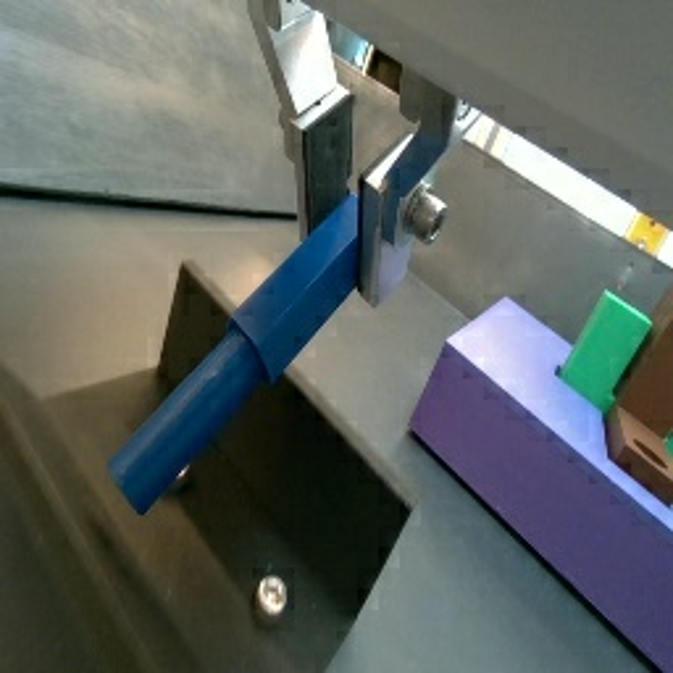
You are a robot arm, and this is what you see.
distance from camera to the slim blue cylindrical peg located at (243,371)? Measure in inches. The slim blue cylindrical peg located at (243,371) appears at a camera distance of 4.9 inches.
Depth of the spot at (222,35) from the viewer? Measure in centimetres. The spot at (222,35) is at a depth of 42.8 centimetres.
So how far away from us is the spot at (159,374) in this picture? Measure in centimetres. The spot at (159,374) appears at a camera distance of 18.7 centimetres.
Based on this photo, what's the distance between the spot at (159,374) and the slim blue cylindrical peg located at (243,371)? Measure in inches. A straight line from the spot at (159,374) to the slim blue cylindrical peg located at (243,371) would be 3.2 inches long.
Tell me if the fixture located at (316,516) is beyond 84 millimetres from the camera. Yep
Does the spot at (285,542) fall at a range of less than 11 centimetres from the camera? Nope
